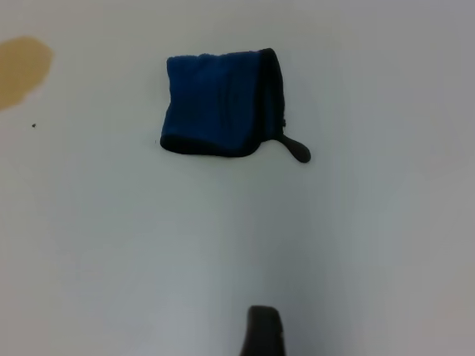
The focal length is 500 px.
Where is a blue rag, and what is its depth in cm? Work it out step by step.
Location: (227, 108)
Edges: (234, 156), (242, 52)
Apparent span = √((242 − 234)² + (156 − 52)²) = 104 px
Physical span ≈ 11.1 cm
Distance from the camera = focal length × physical span ÷ apparent span = 500 × 11.1 ÷ 104 = 53.4 cm
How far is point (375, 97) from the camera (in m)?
0.525
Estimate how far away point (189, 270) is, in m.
0.485
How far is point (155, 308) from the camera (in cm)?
47.7
